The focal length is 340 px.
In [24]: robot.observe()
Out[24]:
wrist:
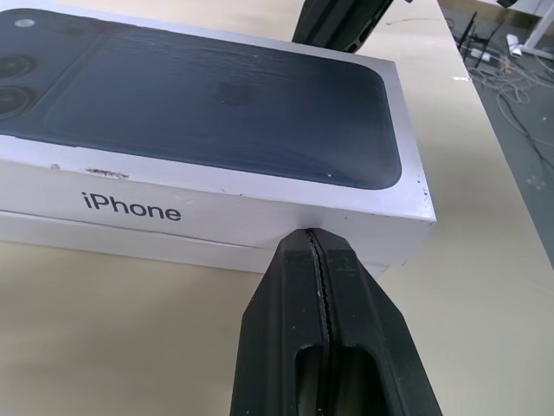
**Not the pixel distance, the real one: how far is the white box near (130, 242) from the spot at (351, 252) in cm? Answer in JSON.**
{"answer_cm": 7}

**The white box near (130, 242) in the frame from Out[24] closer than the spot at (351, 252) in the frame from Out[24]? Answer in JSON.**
{"answer": false}

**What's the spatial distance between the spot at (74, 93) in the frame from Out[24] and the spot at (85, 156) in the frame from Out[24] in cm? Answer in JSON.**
{"answer_cm": 3}

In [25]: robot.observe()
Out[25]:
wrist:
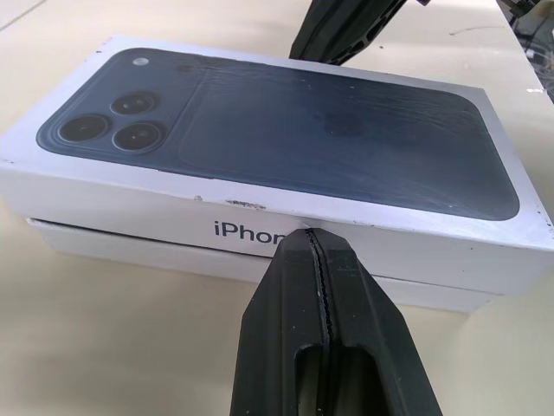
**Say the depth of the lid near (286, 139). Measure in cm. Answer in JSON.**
{"answer_cm": 11}

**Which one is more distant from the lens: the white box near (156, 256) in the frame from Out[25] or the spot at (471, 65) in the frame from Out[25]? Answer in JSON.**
{"answer": "spot at (471, 65) in the frame from Out[25]"}

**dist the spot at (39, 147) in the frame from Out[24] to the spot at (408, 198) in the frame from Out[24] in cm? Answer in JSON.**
{"answer_cm": 10}

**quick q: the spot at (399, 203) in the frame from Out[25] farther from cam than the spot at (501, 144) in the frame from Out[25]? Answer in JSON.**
{"answer": false}

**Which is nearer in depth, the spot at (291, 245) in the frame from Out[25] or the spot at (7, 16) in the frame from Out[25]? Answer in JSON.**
{"answer": "spot at (291, 245) in the frame from Out[25]"}

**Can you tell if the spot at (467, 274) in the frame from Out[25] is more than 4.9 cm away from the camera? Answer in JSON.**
{"answer": true}

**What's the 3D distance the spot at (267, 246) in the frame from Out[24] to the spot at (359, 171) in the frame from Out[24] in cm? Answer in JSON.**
{"answer_cm": 4}

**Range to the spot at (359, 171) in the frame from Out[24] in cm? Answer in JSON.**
{"answer_cm": 10}

